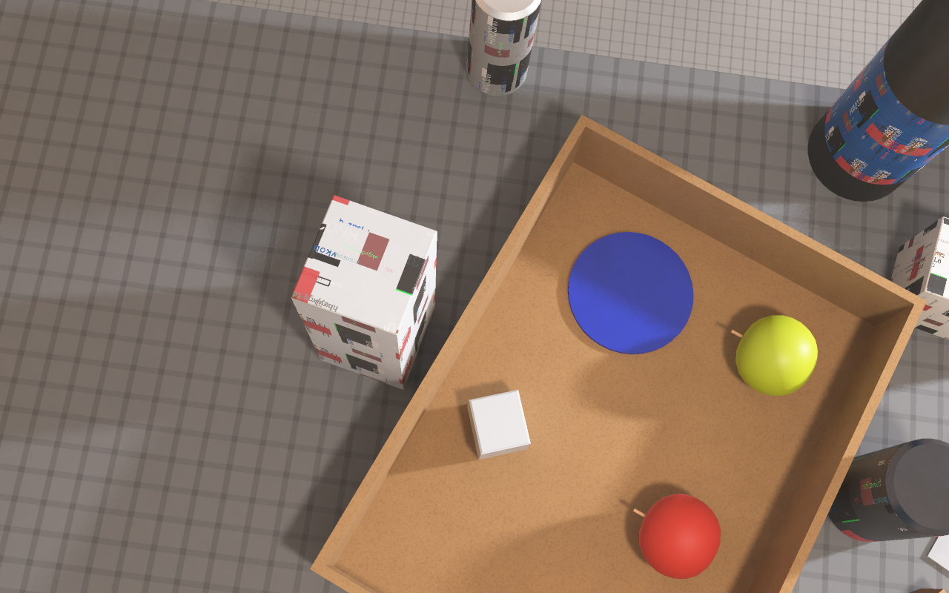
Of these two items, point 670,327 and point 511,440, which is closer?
point 511,440

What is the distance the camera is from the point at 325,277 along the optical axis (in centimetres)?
64.9

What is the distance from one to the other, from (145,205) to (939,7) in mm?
615

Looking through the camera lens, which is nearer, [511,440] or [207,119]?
[511,440]

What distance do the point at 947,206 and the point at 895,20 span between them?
107.1 cm

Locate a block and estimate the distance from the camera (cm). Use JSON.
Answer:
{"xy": [498, 424], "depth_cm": 78.4}

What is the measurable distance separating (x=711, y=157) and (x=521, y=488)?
329mm

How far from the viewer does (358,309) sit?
0.645 m

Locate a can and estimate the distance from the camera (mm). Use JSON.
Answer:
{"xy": [895, 494], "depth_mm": 701}

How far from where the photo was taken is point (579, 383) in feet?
2.733

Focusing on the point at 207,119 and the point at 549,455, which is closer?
the point at 549,455

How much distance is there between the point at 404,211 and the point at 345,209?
208 millimetres

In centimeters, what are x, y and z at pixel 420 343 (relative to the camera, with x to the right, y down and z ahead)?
(-4.4, 3.8, 82.8)

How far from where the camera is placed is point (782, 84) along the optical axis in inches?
36.03

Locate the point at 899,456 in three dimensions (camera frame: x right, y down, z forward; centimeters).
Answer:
(29.1, 11.0, 70.9)

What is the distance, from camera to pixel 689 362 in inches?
33.13

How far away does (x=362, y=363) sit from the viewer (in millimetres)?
780

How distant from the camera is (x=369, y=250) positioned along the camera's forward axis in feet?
2.150

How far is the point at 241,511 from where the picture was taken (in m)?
0.798
